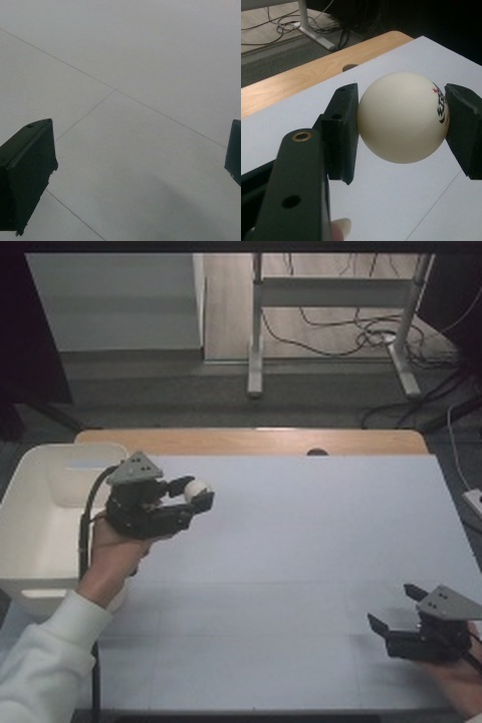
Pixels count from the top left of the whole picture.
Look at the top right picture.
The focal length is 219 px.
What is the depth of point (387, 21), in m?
1.54
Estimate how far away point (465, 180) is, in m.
0.32
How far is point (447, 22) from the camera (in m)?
1.30
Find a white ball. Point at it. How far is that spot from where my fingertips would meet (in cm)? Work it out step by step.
Where the fingertips would meet: pixel (396, 110), depth ≈ 10.8 cm
White ball: pixel (403, 118), depth ≈ 9.1 cm
Forward = object depth - fingertip depth = 9.1 - 10.8 = -1.7 cm
Right of the fingertips ≈ 0.2 cm
Down from the fingertips ≈ 0.4 cm
Total distance = √(forward² + right² + down²) = √((-1.7)² + 0.2² + 0.4²) = 1.8 cm
